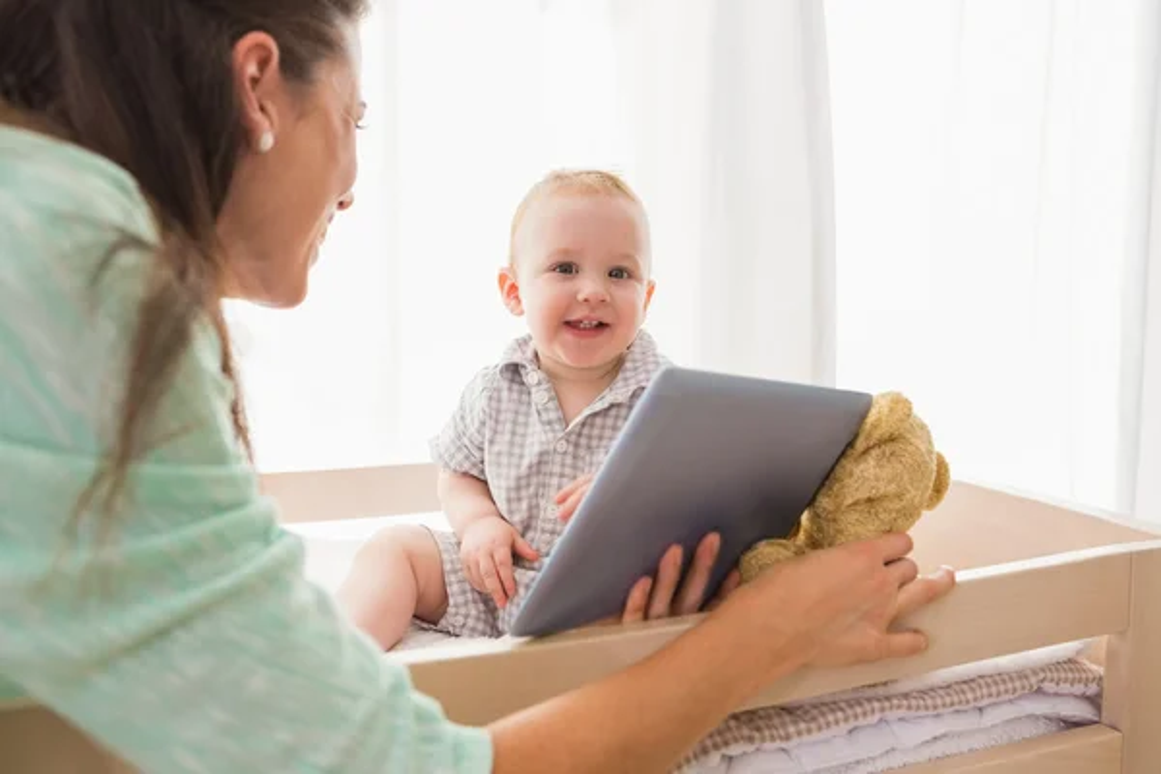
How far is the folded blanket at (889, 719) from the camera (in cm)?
92.4
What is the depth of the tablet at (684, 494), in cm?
80.6
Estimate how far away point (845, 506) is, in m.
0.909
